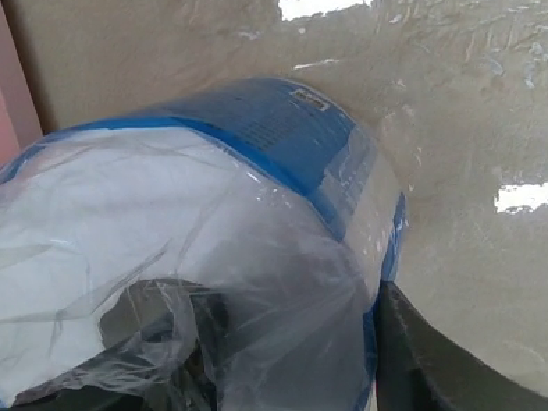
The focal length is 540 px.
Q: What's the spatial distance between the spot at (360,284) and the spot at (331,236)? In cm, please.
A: I'd say 1.3 centimeters.
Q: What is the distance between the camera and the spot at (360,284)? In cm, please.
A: Roughly 12.2 centimeters.
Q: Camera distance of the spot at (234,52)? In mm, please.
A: Roughly 218 millimeters.
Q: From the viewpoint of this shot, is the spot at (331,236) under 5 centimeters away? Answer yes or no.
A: no
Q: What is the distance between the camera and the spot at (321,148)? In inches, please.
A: Estimated at 5.9 inches.
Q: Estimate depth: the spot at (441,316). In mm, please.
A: Depth: 223 millimeters.
